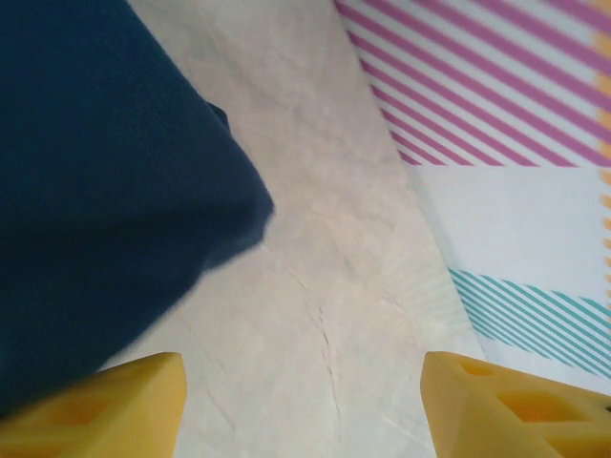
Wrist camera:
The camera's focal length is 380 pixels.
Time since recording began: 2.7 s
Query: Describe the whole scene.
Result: A close-up view from a gripper shows a dark navy piece of fabric on the left, lying over a pale, cream-coloured surface with faint creases or veins. On the right is a white area printed with purple, teal and yellow-orange stripes. Two yellow gripper fingers reach in from the bottom corners.
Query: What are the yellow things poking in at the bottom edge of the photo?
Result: The gripper's fingers
Query: Is the surface at (x=196, y=174) less than 9.3 inches from the camera? (Y/N)
Result: Y.
Query: quick check: the surface at (x=607, y=247) or the navy cloth seen at (x=105, y=172) closer to cam?
Result: The navy cloth seen at (x=105, y=172).
Query: Compare the surface at (x=457, y=330) with the surface at (x=343, y=406): which one is closer to the camera?
Result: The surface at (x=343, y=406).
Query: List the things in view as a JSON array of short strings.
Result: ["dark navy fabric", "pale cream surface", "white striped material", "two yellow gripper fingers"]
Query: please estimate depth for the surface at (x=582, y=159)
In inches, please. Spell it out.
Result: Five inches.
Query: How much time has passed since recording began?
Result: 2.7 s
